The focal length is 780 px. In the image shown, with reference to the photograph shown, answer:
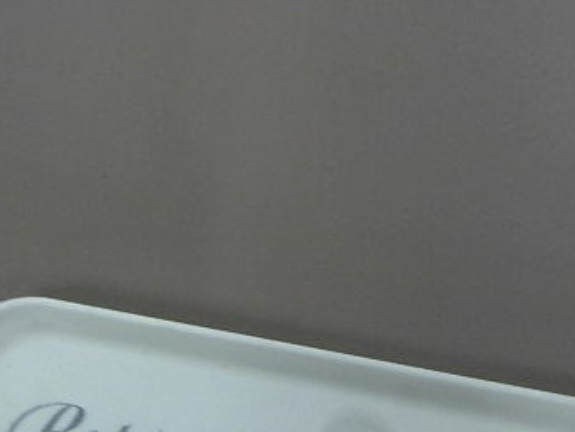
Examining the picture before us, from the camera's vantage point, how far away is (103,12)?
12.96 inches

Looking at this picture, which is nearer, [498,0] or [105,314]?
[105,314]

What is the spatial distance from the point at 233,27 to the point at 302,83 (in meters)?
0.039

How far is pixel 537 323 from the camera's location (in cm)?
30.4

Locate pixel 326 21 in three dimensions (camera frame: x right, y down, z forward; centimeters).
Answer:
(1.7, -8.3, 33.0)

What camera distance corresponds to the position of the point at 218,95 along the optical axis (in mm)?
322

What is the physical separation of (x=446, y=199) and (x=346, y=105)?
0.055 meters

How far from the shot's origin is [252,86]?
323 millimetres

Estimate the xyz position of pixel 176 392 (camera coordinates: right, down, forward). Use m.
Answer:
(-0.041, 0.065, 0.294)

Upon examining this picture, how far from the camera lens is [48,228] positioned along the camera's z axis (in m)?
0.309

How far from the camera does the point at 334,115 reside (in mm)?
320

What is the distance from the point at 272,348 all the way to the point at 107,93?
0.124m

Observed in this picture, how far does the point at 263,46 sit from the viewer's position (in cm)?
32.7

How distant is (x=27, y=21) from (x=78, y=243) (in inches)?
3.98

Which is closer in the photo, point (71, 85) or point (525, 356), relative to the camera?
point (525, 356)

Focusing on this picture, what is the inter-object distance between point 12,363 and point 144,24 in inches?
5.77

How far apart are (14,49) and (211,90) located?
0.283ft

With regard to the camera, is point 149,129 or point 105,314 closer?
point 105,314

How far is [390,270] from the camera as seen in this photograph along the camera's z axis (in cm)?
30.7

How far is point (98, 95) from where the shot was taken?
321 mm

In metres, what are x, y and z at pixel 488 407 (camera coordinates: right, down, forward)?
(0.073, 0.069, 0.294)
